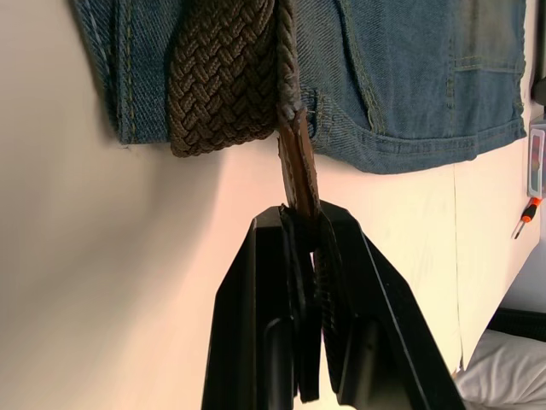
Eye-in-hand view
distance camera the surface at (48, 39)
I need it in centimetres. approx. 9.4cm
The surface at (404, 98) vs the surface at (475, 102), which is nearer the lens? the surface at (404, 98)
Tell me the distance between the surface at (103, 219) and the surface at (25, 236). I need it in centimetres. approx. 2.1cm
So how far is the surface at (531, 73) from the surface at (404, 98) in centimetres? approx. 40.6cm
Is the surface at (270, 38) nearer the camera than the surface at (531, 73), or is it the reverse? the surface at (270, 38)
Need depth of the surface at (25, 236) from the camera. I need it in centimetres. approx. 9.5cm
